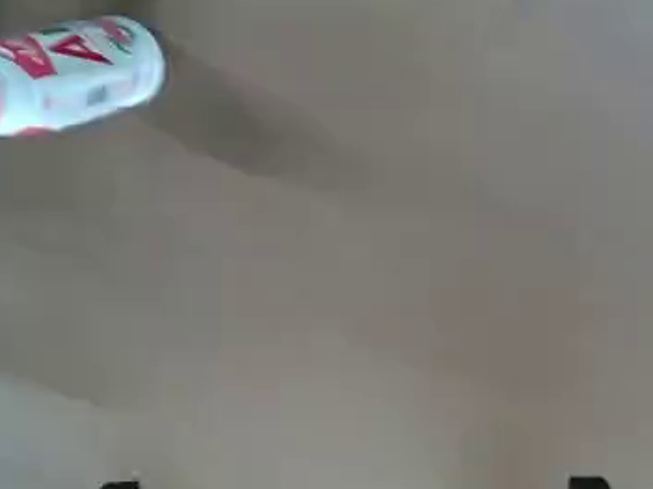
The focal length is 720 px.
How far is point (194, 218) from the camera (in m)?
0.588
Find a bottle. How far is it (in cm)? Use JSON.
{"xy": [67, 75], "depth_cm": 42.8}
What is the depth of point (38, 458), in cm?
69.7
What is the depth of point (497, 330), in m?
0.588
